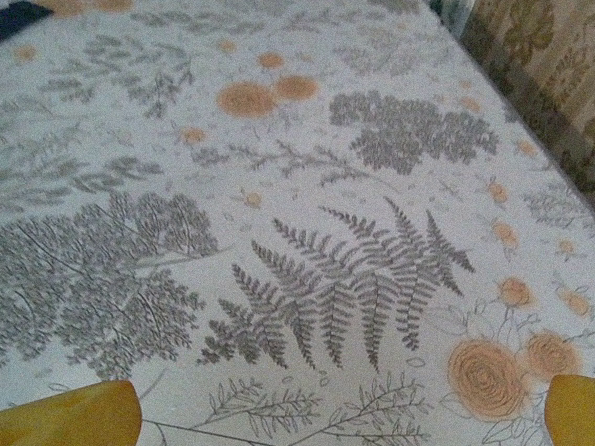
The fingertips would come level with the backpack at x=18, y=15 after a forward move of 0.279 meters.
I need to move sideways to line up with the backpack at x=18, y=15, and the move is 0.237 meters left.
